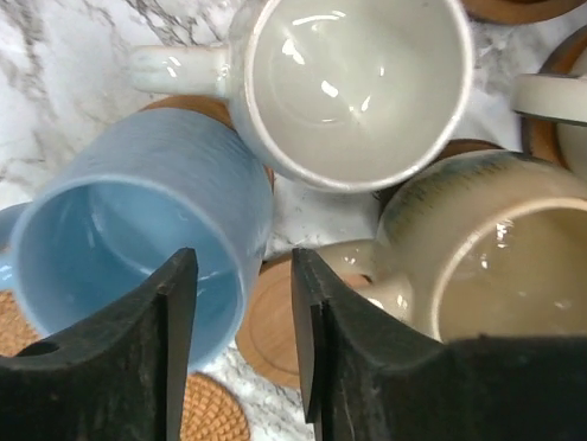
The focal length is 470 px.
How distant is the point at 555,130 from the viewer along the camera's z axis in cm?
24.9

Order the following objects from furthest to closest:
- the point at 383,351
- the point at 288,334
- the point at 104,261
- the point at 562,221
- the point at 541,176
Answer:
the point at 288,334
the point at 104,261
the point at 562,221
the point at 541,176
the point at 383,351

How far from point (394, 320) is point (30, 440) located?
0.063 meters

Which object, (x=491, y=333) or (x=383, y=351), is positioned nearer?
(x=383, y=351)

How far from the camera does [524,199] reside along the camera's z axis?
0.172 meters

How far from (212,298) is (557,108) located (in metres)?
0.163

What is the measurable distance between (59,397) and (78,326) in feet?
0.134

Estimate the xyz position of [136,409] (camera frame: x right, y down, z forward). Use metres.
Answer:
(-0.025, 0.030, 0.074)

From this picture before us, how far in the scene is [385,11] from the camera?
7.65 inches

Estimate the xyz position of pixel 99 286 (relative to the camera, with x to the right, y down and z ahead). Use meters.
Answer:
(-0.094, 0.032, 0.221)

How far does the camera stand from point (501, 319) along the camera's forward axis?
0.237 meters

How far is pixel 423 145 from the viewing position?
167 millimetres

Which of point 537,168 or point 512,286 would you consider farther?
point 512,286

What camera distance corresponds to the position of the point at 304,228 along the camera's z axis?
268mm

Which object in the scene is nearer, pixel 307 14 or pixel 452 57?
pixel 452 57

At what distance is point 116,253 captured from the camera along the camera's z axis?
0.819ft

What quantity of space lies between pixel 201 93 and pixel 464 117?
155 millimetres

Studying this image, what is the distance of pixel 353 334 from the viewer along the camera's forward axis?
0.266 ft

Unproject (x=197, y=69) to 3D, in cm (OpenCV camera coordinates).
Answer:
(-3.3, -5.3, 15.8)

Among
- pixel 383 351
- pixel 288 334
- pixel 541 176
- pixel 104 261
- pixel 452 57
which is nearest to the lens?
pixel 383 351

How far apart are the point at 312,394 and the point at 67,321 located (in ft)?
0.441

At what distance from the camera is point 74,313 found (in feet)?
0.639

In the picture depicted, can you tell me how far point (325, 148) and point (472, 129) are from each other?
0.355ft
